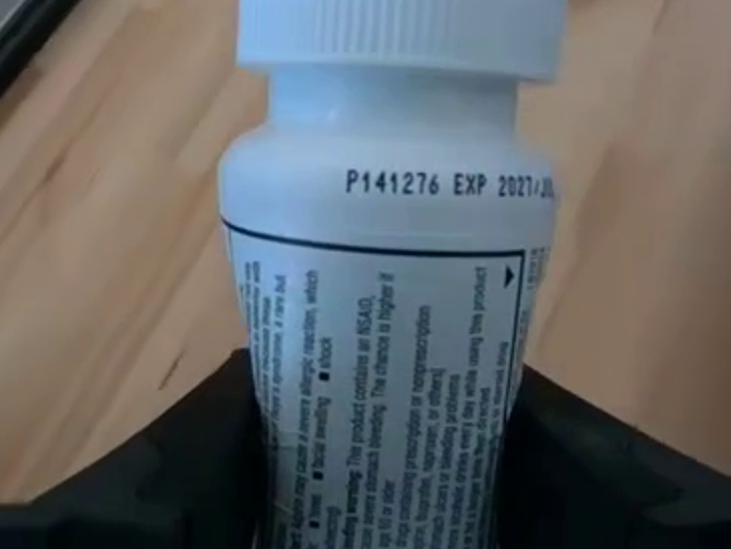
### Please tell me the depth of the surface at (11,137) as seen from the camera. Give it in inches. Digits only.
16.4

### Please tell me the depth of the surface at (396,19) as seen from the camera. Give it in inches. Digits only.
2.8

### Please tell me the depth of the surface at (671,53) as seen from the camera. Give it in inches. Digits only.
19.2

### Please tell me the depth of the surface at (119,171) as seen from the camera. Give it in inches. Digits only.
16.4

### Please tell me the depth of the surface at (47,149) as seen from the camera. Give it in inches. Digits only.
16.4

